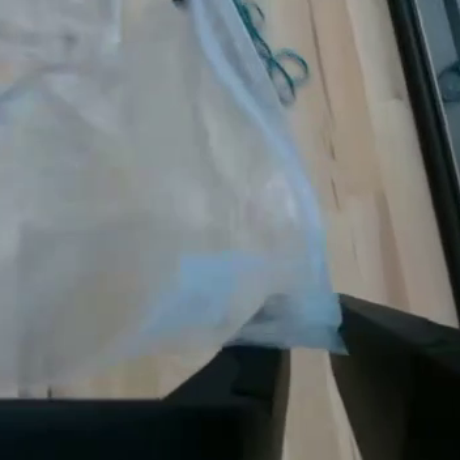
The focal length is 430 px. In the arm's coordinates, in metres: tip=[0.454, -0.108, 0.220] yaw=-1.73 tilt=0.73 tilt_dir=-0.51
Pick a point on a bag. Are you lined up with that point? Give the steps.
Bag: pixel (297, 320)
Spot straight below the gripper: (307, 310)
Offset right in the picture: about -0.008 m
Offset up in the picture: about -0.005 m
Picture right, in the arm's axes = (cos(yaw), sin(yaw)) = (cos(-1.73), sin(-1.73)) = (-0.159, -0.987)
Picture up, in the arm's axes = (-sin(yaw), cos(yaw)) = (0.987, -0.159)
Move = offset right * picture right + offset up * picture up = -0.008 * (-0.159, -0.987) + (-0.005) * (0.987, -0.159) = (-0.004, 0.009) m
Goal = tip + move = (0.454, -0.108) + (-0.004, 0.009) = (0.450, -0.099) m
Distance to move = sqrt((-0.004)^2 + 0.009^2) = 0.010 m
Lined up (within 0.02 m)? 0.010 < 0.02, so yes
